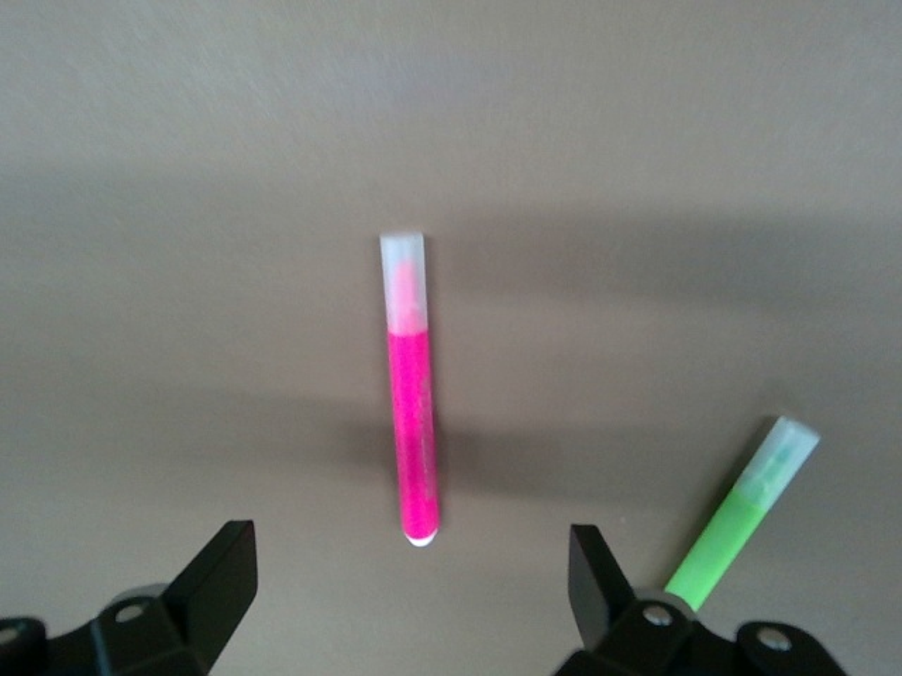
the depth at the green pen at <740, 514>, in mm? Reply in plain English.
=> The range from the camera to the green pen at <740, 514> is 220 mm.
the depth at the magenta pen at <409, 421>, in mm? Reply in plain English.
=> The range from the camera to the magenta pen at <409, 421> is 215 mm.
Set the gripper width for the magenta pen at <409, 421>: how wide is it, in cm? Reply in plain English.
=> Measured across, the magenta pen at <409, 421> comes to 1.6 cm.
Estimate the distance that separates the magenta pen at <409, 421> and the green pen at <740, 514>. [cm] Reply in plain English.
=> The segment joining the magenta pen at <409, 421> and the green pen at <740, 514> has a length of 14.0 cm.
